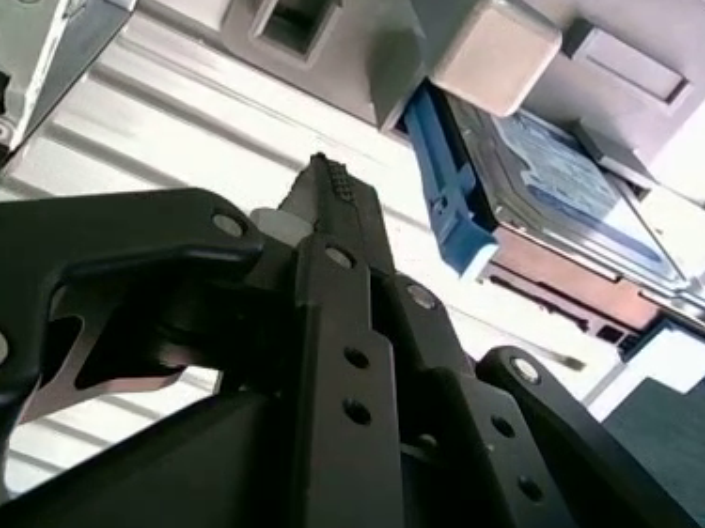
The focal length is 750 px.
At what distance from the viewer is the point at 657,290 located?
24.5 centimetres

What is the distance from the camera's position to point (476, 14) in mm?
202

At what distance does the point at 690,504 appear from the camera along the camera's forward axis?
1.74 metres

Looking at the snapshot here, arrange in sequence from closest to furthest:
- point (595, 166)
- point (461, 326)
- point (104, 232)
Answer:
point (104, 232)
point (595, 166)
point (461, 326)

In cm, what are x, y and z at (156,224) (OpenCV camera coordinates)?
(-2.8, -0.6, 10.4)

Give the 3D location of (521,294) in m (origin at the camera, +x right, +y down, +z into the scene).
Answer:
(0.053, 0.009, 0.241)

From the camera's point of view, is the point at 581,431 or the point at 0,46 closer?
the point at 581,431

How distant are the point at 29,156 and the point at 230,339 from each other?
0.31 m

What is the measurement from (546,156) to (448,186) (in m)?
0.07

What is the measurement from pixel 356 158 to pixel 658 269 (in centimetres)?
16.5

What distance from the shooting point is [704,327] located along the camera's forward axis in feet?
0.81

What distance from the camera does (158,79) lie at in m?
0.35

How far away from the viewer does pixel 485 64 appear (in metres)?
0.21

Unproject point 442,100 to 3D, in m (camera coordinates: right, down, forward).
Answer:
(0.037, -0.067, 0.310)

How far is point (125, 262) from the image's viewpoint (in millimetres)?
94

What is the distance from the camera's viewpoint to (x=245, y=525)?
72 millimetres

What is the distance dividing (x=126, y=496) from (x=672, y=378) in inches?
8.98

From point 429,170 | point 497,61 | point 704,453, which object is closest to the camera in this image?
point 497,61

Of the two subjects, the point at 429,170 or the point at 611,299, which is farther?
the point at 429,170

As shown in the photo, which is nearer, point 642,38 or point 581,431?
point 581,431

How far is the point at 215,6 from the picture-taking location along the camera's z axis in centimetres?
33.5

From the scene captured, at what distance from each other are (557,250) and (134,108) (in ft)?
0.74

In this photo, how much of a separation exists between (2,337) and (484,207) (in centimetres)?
17.9
